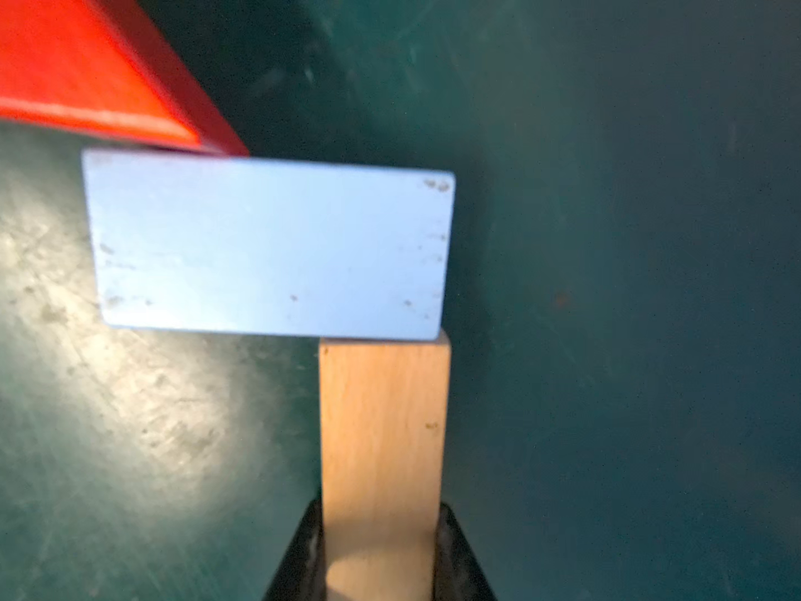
Which sideways direction is toward the light blue bar @ (273,248) for the gripper, left or right? Format: JSON
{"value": "left"}

Hey, is the plain tan bar @ (384,429) more than 0.76 inches away from the gripper's fingertips if you measure in a straight line? Format: JSON
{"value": true}

Approaching the light blue bar @ (273,248): gripper down or up in the image? Format: JSON
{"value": "up"}

